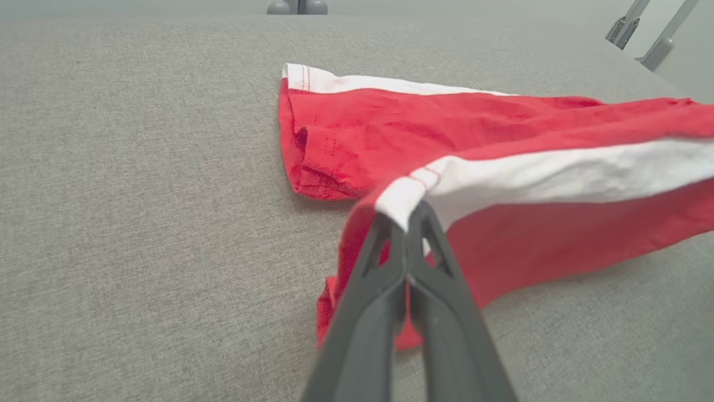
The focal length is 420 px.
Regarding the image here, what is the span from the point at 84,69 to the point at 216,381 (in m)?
0.242

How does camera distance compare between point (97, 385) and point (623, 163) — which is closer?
point (623, 163)

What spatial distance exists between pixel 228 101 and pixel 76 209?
0.387 feet

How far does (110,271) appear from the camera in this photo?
8.47 inches

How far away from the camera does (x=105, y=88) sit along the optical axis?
11.64 inches

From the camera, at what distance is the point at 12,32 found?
329 mm

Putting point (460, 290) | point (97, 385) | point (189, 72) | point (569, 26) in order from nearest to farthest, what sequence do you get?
point (460, 290) < point (97, 385) < point (189, 72) < point (569, 26)

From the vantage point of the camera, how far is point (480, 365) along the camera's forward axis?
63 mm

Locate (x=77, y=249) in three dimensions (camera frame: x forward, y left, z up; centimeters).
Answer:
(21.8, 13.3, -2.2)

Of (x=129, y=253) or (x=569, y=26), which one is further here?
(x=569, y=26)

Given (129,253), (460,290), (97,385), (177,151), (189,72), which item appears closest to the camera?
(460,290)

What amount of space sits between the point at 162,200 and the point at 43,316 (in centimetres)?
7.3

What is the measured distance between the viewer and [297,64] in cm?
32.7

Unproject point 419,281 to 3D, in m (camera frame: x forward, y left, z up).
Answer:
(0.081, -0.012, -0.015)

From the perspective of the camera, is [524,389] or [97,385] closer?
[97,385]

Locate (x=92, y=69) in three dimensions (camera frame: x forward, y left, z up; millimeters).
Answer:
(309, 187, 93)

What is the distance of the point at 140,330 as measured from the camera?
0.666 feet

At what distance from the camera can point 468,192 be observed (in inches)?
4.44

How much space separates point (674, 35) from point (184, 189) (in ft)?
4.459

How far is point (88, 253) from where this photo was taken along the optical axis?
0.716 ft

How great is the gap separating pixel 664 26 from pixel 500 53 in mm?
1001

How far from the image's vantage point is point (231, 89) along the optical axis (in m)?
0.317

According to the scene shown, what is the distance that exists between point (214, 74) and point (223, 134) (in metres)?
0.072
